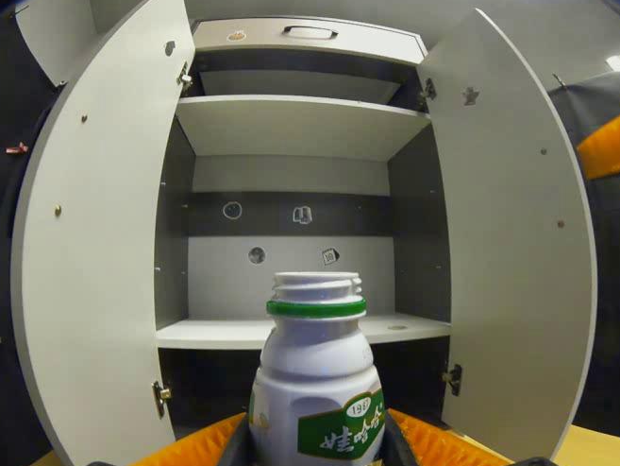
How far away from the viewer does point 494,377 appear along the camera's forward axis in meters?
0.30

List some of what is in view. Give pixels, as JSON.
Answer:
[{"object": "tabletop", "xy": [591, 453]}]

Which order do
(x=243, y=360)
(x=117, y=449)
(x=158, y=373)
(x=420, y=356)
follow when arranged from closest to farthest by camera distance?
(x=117, y=449), (x=158, y=373), (x=420, y=356), (x=243, y=360)

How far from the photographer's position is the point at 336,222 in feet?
2.32

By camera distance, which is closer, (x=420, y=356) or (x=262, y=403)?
(x=262, y=403)

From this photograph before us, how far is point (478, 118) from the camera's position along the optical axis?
0.38 meters

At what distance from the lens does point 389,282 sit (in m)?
0.69

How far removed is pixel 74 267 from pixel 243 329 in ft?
1.08

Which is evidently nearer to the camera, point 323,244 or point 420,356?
point 420,356

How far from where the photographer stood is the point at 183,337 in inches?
14.77

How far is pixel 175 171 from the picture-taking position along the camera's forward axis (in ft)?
1.76

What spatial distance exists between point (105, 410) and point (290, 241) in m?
0.54

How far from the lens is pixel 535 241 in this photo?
0.911 feet

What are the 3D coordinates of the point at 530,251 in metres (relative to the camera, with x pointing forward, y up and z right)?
(0.284, -0.015, 0.257)

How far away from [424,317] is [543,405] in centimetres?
34.6

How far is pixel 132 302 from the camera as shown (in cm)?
30.9

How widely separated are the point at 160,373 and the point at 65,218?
0.29 m

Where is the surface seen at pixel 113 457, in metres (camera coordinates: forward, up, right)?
(0.163, -0.232, -0.195)
